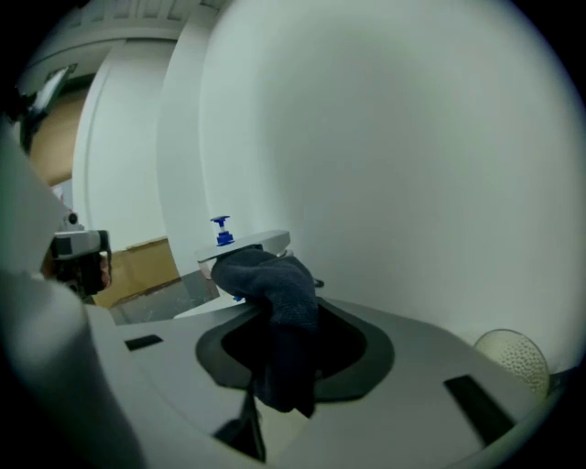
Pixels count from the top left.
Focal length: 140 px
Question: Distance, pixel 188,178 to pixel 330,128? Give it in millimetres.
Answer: 622 mm

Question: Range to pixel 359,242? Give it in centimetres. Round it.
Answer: 16 cm

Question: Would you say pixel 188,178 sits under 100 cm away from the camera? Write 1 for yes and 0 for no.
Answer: 1

